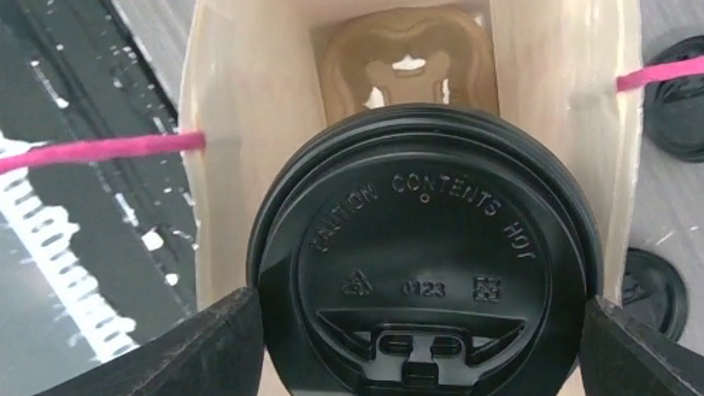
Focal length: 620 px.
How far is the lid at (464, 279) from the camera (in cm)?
14.2
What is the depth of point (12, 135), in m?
0.403
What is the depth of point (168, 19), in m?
0.413
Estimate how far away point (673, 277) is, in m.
0.455
